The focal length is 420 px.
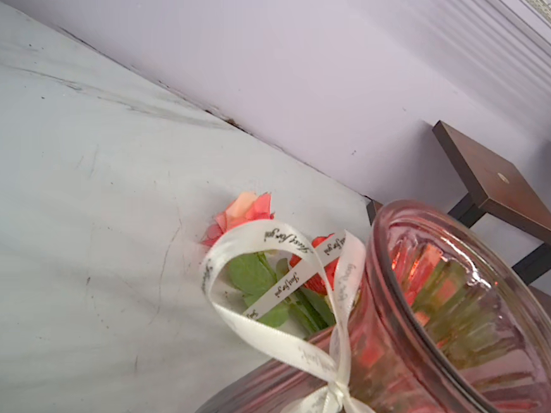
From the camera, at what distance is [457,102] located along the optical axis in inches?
22.46

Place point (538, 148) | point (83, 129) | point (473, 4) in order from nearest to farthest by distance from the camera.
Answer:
point (83, 129) → point (473, 4) → point (538, 148)

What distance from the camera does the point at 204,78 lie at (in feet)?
1.867

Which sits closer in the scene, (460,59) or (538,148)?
(460,59)

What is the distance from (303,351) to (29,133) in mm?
360

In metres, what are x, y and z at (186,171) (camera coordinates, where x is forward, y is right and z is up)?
(0.480, -0.098, 0.035)

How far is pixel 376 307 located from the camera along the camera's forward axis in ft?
0.451

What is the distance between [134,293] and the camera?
0.342m

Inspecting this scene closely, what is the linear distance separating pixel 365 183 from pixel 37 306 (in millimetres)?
473

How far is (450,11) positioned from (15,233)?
0.504 meters

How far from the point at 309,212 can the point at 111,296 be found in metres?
0.290

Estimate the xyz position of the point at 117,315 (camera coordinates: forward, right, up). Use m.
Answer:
(0.321, -0.117, -0.077)

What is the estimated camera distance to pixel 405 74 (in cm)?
55.3

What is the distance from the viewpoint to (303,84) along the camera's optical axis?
0.567m

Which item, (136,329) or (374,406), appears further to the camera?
(136,329)

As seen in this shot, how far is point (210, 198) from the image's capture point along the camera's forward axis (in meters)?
0.469

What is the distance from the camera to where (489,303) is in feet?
0.607

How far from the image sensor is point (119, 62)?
559 millimetres

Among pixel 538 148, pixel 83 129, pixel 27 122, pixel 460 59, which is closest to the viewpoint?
pixel 27 122

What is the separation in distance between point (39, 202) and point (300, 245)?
0.281 m

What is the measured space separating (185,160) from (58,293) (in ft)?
0.711

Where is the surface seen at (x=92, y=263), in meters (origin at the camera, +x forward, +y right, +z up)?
(0.340, -0.143, -0.042)
